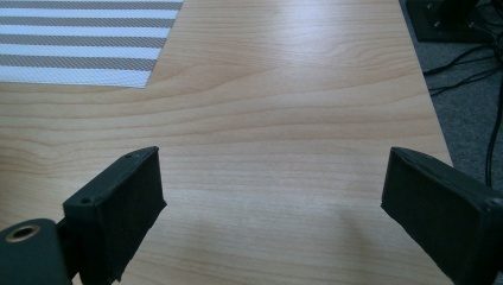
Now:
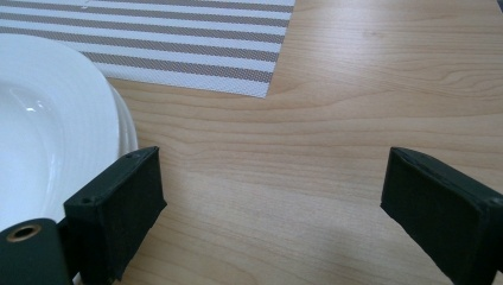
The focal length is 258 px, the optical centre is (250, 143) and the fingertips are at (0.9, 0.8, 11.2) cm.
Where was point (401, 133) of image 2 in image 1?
[283, 111]
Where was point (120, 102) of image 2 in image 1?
out of view
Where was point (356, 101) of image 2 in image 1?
[240, 82]
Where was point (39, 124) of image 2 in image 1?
out of view
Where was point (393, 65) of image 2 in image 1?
[282, 41]
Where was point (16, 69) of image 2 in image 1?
out of view
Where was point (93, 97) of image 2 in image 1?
out of view
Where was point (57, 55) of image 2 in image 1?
out of view
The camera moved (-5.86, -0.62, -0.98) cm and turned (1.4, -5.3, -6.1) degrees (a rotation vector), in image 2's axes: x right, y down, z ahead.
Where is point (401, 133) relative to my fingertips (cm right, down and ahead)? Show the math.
In image 1: (283, 111)
Lens distortion: small
With the camera's turn undone = (283, 111) rotated by (-1.4, 5.3, 6.1) degrees = (310, 122)
Parallax in x = 310 - 401 = -91 px
Pixels from centre = 310 - 250 = 60 px
Depth = (focal length * move right - pixels from centre * move ahead) / parallax = (258 * (-5.86) - 60 * (-0.98)) / (-91) = (-1511.88 - (-58.8)) / (-91) = -1453.08 / (-91) = 16.0 cm
Right of the camera = (x - centre x) * depth / focal length = (401 - 250) * 16.0 / 258 = 9.4 cm
Down from the camera = (y - centre y) * depth / focal length = (133 - 143) * 16.0 / 258 = -0.6 cm
Offset = (right, down, depth) - fingertips = (9.4, -0.6, 16.0) - (0.9, 0.8, 11.2) = (8.5, -1.4, 4.8) cm
Between the fingers? no
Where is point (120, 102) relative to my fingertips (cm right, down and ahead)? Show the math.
In image 1: out of view, so can't triangulate
Depth by eye: about 13.0 cm
Right of the camera = (x - centre x) * depth / focal length = (120 - 250) * 13.0 / 258 = -6.6 cm
Down from the camera = (y - centre y) * depth / focal length = (102 - 143) * 13.0 / 258 = -2.1 cm
Offset = (right, down, depth) - fingertips = (-6.6, -2.1, 13.0) - (0.9, 0.8, 11.2) = (-7.5, -2.9, 1.8) cm
Between the fingers? no
